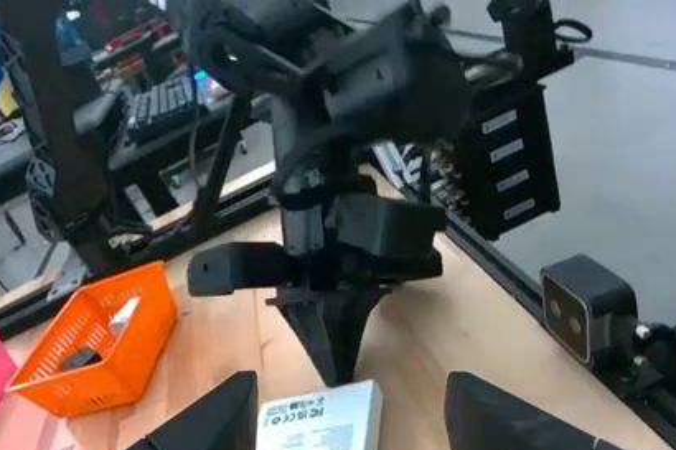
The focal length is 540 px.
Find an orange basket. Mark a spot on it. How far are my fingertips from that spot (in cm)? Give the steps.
Where the fingertips would meet: at (354, 395), depth ≈ 11.0 cm
Orange basket: at (75, 393), depth ≈ 44.7 cm
Ahead = object depth − fingertip depth = 44.7 − 11.0 = 33.7 cm
Right of the fingertips ≈ -20.3 cm
Down from the fingertips ≈ 5.8 cm
Total distance = √(ahead² + right² + down²) = √(33.7² + (-20.3)² + 5.8²) = 39.8 cm
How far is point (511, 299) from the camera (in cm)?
37.3
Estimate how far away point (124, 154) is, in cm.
99.4
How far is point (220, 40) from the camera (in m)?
0.32
